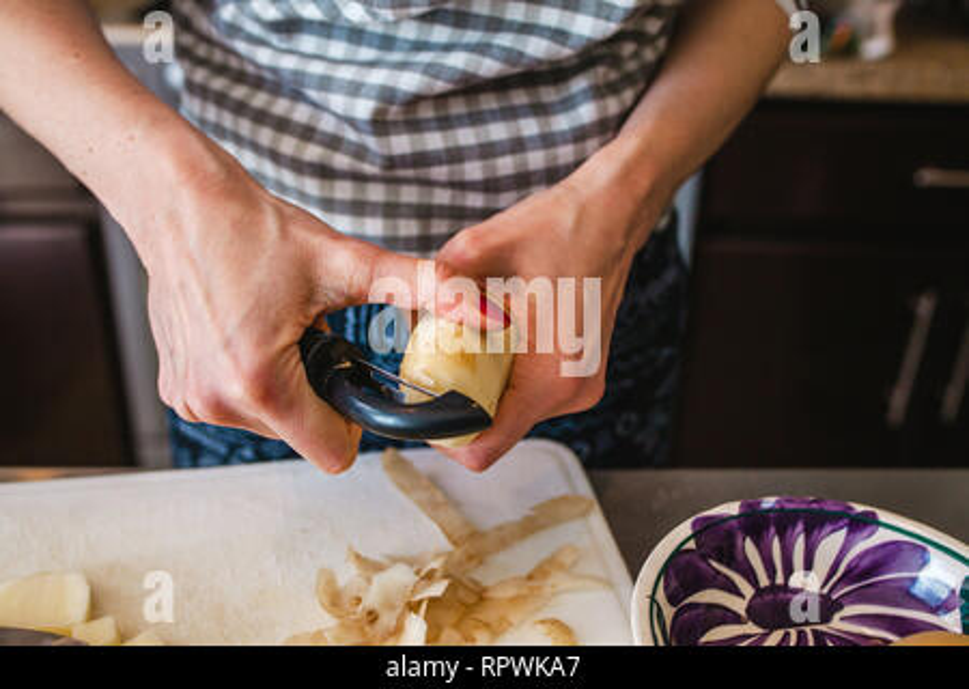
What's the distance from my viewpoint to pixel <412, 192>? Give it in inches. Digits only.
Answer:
29.2
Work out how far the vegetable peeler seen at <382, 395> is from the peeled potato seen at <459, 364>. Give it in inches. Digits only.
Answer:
1.5
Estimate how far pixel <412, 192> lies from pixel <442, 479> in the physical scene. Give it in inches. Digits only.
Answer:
6.3
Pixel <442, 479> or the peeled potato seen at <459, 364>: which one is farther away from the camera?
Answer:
pixel <442, 479>
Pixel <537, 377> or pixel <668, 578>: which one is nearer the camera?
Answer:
pixel <668, 578>
